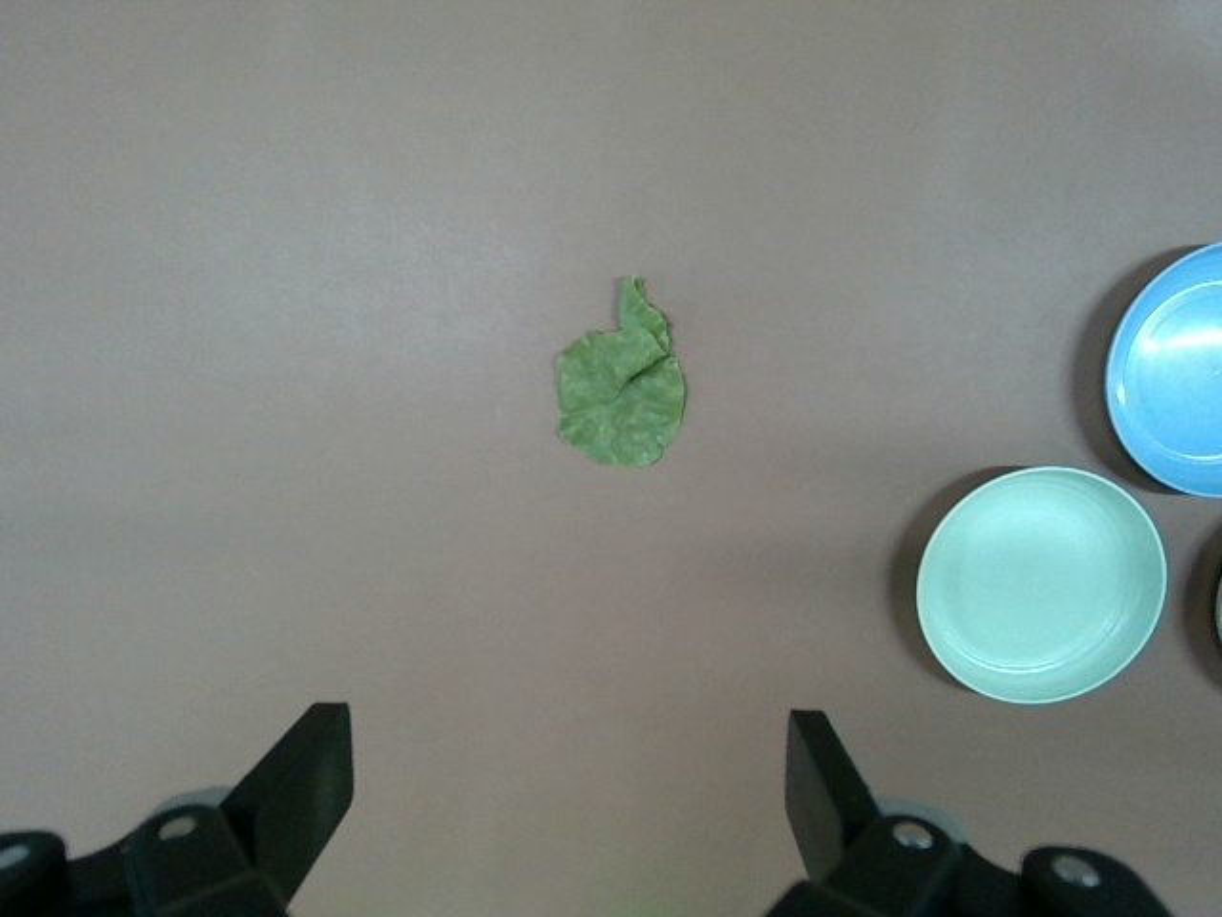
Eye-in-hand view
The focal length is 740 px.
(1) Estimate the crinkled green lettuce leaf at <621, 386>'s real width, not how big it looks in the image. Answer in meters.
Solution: about 0.099 m
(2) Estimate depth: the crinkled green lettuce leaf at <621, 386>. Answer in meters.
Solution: about 0.595 m
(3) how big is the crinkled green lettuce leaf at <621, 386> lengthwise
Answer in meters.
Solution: about 0.147 m
